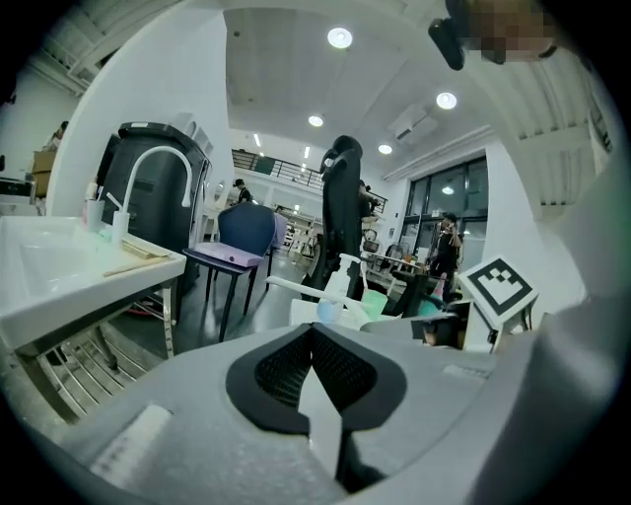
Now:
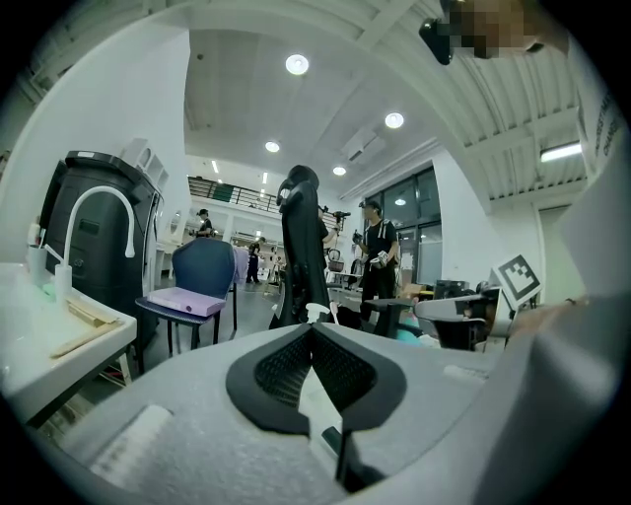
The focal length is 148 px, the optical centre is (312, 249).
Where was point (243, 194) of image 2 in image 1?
[284, 168]
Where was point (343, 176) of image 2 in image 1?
[389, 154]
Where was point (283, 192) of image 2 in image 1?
[327, 161]
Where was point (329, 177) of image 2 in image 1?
[374, 154]
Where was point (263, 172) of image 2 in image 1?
[305, 146]
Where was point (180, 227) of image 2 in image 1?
[223, 196]
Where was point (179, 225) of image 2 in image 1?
[222, 194]
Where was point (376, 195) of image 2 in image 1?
[422, 179]
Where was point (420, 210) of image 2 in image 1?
[467, 202]
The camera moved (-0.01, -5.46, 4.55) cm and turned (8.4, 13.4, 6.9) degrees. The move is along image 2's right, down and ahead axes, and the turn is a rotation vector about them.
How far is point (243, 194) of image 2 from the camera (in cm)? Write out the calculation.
Same point in image 1: (284, 168)
Lens distortion: too large to triangulate
Depth ≈ 540.8 cm
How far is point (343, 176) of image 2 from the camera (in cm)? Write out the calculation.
Same point in image 1: (389, 154)
Lens distortion: too large to triangulate
Depth ≈ 592.4 cm
